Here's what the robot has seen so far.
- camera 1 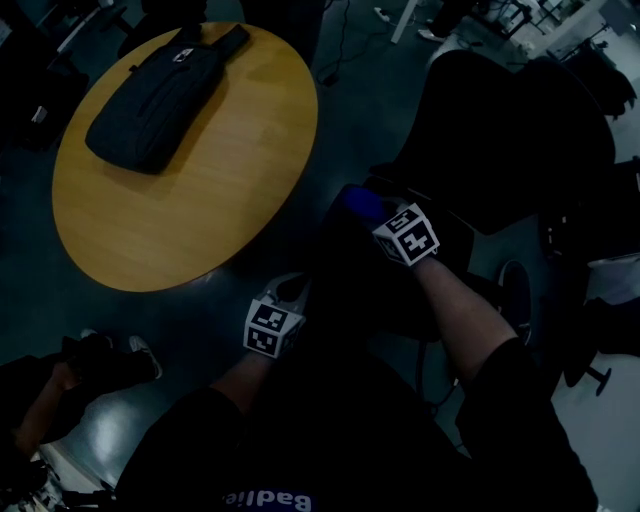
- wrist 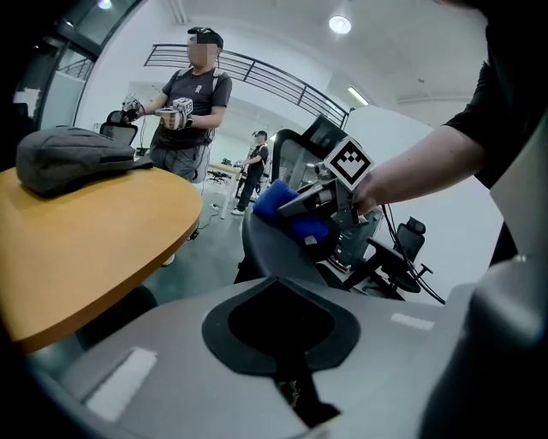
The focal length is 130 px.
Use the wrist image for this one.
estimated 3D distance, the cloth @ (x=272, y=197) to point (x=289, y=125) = 387 cm.
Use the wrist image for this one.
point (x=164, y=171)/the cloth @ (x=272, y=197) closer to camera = The cloth @ (x=272, y=197).
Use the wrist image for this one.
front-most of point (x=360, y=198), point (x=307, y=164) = Point (x=360, y=198).
